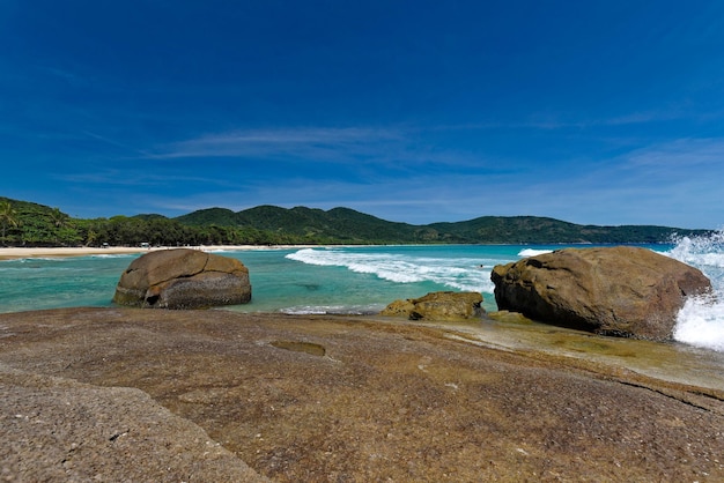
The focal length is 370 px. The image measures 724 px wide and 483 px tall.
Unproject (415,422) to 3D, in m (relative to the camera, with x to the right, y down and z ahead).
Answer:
(0.67, 2.26, 4.58)

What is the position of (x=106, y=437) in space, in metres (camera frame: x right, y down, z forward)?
(-2.54, 1.95, 3.65)

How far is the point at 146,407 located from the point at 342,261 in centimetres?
4753

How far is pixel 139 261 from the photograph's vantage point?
58.9 ft

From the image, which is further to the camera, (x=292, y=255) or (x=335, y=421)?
(x=292, y=255)

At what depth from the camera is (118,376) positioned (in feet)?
18.7

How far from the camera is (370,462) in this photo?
3.67 m

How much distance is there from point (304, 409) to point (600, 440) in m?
3.57

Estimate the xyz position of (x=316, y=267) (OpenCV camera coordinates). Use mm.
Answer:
(-5286, 3011, 42438)

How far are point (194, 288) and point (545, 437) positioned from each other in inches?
646

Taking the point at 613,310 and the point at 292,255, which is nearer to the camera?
the point at 613,310

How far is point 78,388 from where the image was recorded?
16.1 ft

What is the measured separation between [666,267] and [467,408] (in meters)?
12.5

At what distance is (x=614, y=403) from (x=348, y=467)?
4244 mm

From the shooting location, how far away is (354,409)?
15.9 feet

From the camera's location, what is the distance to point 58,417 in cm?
392

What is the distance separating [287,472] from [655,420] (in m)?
4.87

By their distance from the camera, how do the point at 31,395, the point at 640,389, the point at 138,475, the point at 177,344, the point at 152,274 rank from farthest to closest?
the point at 152,274
the point at 177,344
the point at 640,389
the point at 31,395
the point at 138,475

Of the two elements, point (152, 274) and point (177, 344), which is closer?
point (177, 344)

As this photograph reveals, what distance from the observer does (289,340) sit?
9.16 meters

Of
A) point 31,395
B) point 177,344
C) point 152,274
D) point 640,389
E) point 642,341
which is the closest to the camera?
point 31,395

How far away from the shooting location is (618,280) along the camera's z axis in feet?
41.2

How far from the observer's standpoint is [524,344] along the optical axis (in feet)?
34.2
